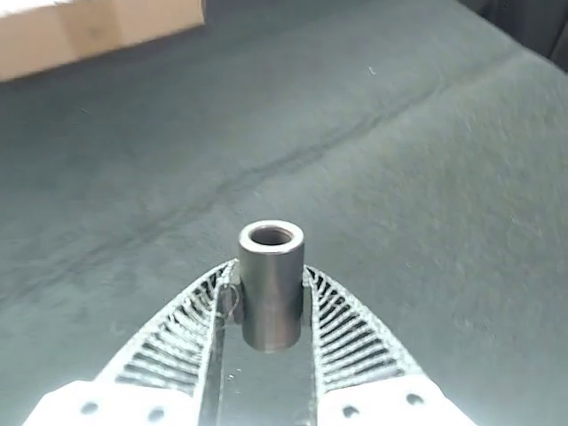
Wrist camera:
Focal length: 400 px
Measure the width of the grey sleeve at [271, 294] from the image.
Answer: 1.8cm
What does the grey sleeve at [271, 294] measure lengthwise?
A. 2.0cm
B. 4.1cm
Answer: B
